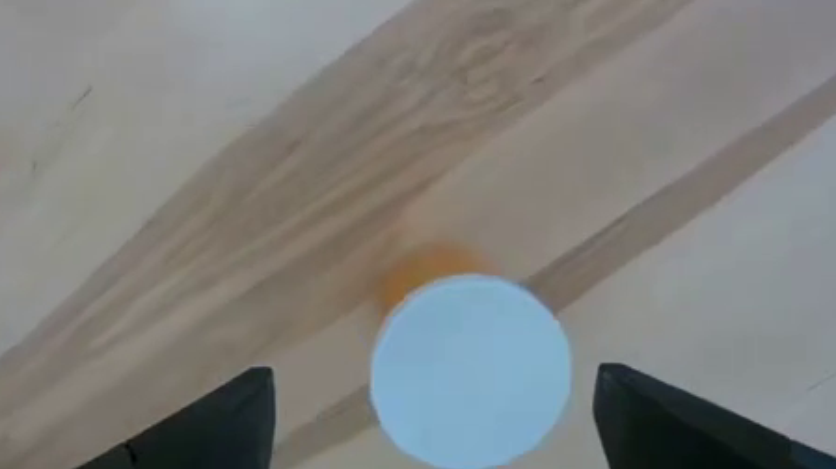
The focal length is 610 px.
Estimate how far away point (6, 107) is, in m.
0.178
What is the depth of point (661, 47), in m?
0.181
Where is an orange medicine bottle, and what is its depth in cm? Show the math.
Location: (471, 367)
Edges: (371, 357), (570, 357)
Apparent size = 570 - 371 = 199 px
Real size ~ 4.3 cm
Distance from the camera = focal length * real size / apparent size = 610 * 4.3 / 199 = 13.2 cm
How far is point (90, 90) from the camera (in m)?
0.178
